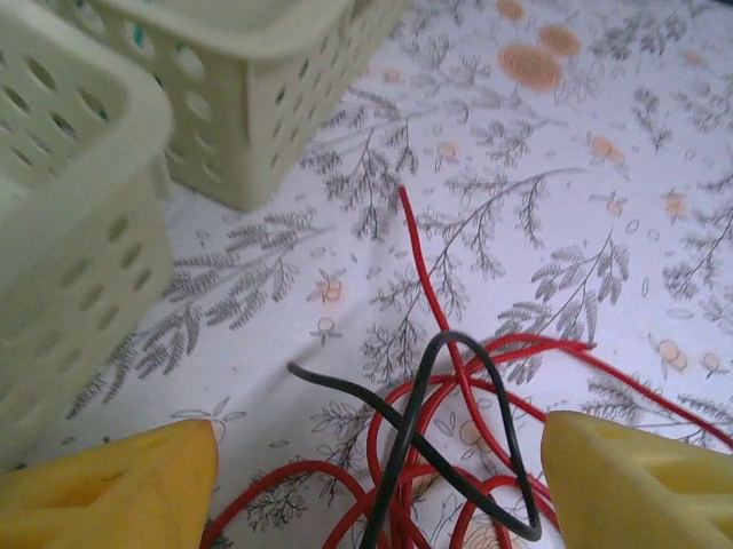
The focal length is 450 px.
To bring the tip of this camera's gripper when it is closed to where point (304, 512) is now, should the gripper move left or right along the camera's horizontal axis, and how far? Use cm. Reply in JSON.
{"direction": "left", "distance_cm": 2.2}

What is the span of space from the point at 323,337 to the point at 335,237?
0.142 ft

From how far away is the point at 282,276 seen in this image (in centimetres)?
17.0

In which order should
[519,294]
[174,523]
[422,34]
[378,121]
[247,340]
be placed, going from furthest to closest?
[422,34]
[378,121]
[519,294]
[247,340]
[174,523]

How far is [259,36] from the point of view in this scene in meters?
0.105

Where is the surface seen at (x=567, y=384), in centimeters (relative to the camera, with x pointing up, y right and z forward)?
(-4.3, 7.6, 17.2)

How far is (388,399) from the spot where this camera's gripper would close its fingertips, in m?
0.059

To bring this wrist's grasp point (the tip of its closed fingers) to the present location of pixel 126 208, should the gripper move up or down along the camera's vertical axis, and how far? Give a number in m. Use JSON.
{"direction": "up", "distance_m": 0.050}

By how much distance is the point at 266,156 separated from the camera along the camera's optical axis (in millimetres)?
153

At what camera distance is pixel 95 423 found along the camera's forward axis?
0.443 ft

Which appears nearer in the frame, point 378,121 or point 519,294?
point 519,294

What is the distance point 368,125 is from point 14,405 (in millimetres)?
172

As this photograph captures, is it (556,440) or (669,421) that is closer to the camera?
(556,440)

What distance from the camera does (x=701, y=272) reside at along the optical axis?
0.213m

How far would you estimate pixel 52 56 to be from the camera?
0.097 meters

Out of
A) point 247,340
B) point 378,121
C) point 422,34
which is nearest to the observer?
point 247,340

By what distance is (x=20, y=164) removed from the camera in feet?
0.491

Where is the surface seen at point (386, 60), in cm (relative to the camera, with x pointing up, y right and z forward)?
(11.6, 0.9, 23.9)

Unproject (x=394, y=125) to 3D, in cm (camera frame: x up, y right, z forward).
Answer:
(7.3, 1.2, 21.8)

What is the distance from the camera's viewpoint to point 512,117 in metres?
0.238

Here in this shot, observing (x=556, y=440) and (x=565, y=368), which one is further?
(x=565, y=368)

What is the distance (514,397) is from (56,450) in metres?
0.149

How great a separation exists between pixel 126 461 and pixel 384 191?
15.0 cm

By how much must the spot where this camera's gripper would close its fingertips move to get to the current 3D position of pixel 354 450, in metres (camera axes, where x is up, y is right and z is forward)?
(-0.023, -0.007, 0.053)

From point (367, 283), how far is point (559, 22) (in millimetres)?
241

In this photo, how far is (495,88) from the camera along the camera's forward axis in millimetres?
246

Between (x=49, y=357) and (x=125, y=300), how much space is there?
2.6 centimetres
